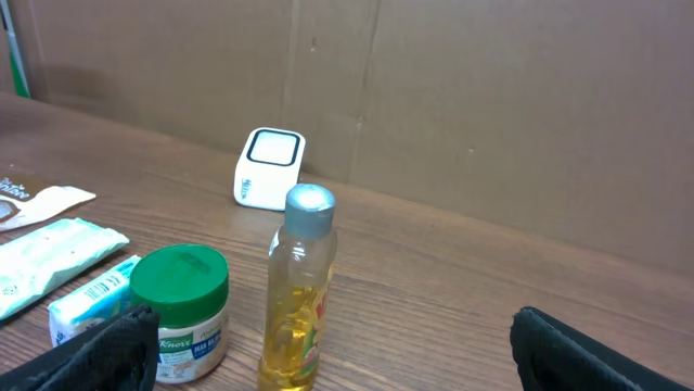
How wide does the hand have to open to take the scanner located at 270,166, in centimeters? Roughly 9.1 centimeters.
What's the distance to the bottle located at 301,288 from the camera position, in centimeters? Looks like 22.5 centimeters.
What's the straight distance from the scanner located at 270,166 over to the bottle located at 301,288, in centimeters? ~31.1 centimeters
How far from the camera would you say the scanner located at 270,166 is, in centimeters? The depth is 50.9 centimeters.
